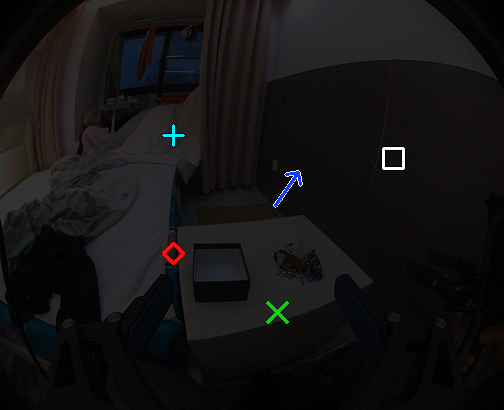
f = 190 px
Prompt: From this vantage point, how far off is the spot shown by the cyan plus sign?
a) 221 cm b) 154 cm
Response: b)

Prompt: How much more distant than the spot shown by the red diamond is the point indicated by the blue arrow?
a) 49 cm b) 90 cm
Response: b)

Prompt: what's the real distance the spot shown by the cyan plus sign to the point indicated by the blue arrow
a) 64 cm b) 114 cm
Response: b)

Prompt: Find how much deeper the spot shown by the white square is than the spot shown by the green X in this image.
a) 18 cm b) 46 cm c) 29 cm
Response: c)

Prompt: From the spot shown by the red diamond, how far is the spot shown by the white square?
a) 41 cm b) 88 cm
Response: b)

